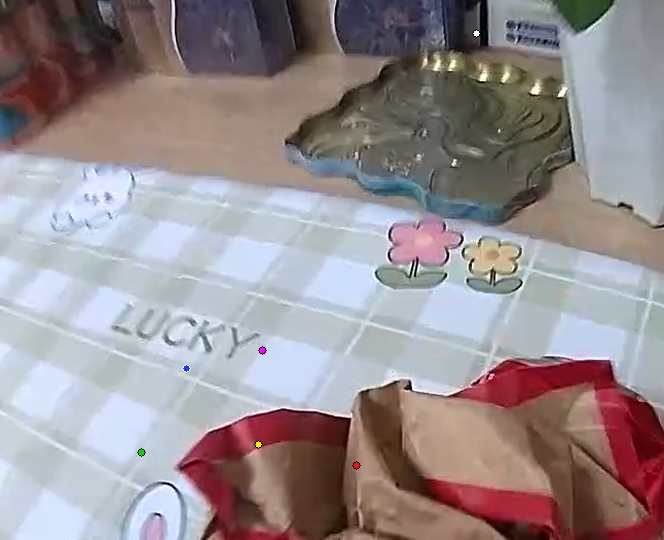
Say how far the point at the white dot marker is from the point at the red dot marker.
547 mm
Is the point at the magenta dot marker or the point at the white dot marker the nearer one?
the point at the magenta dot marker
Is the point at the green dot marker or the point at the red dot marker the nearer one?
the point at the red dot marker
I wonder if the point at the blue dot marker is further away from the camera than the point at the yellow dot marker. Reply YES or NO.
YES
